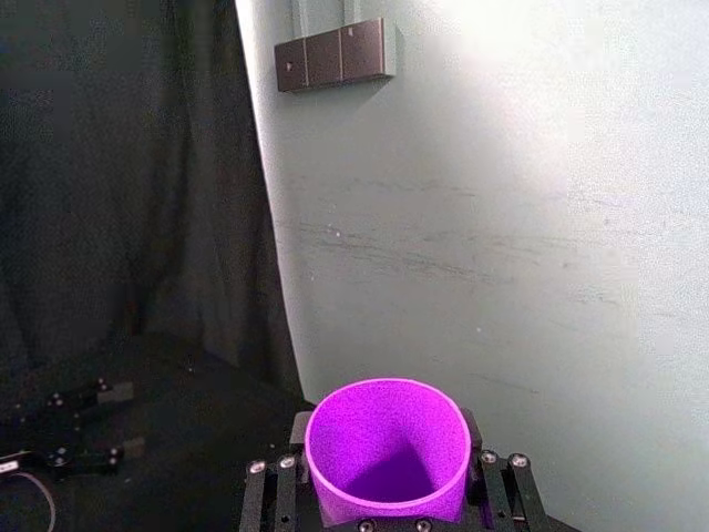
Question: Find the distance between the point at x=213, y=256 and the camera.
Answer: 38.2 inches

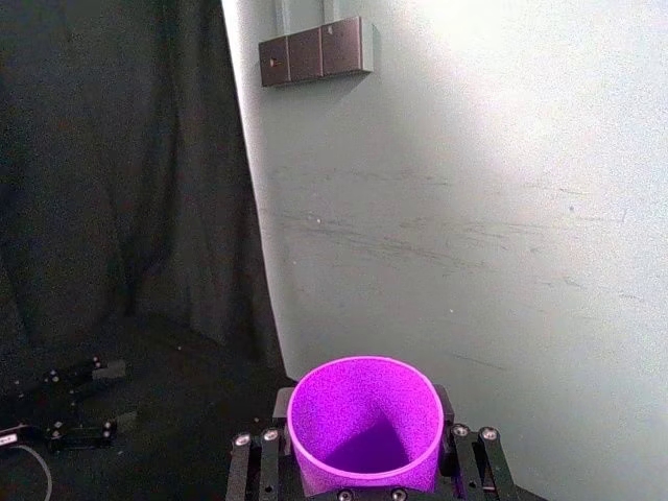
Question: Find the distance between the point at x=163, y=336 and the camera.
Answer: 31.2 inches

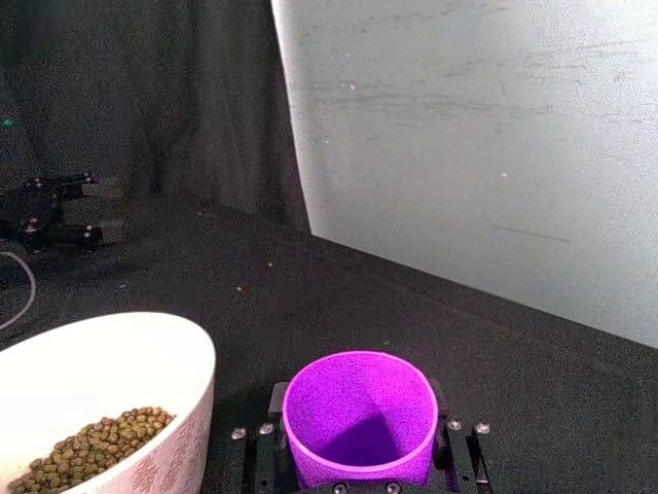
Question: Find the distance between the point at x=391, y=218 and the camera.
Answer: 33.1 inches

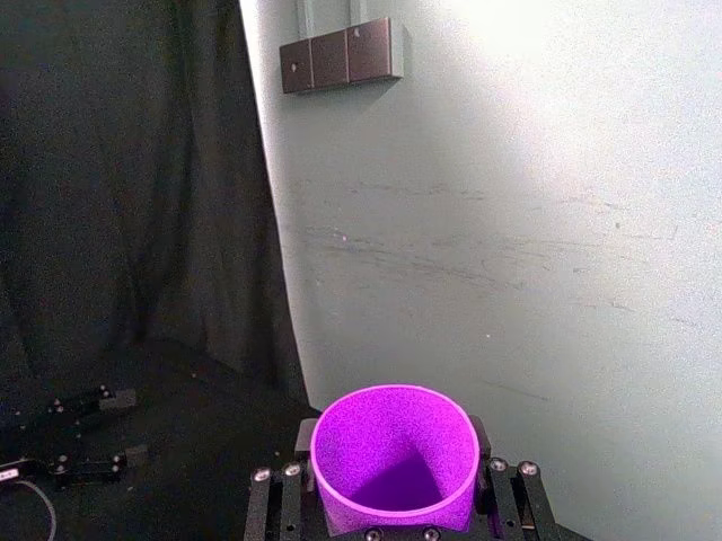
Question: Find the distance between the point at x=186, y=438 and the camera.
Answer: 22.9 inches

